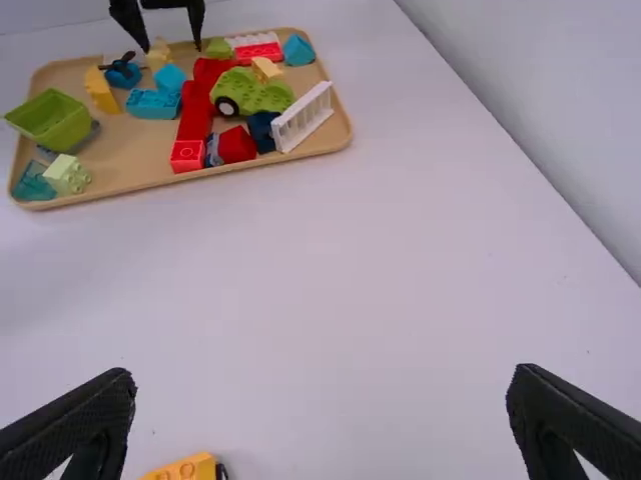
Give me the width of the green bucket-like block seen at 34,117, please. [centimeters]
Close to 7.1 cm.
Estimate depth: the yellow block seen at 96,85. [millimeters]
About 468 mm.
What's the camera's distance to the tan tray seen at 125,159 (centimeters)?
Approximately 44.6 cm.
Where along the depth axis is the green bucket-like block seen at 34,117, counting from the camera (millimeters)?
Roughly 436 mm.
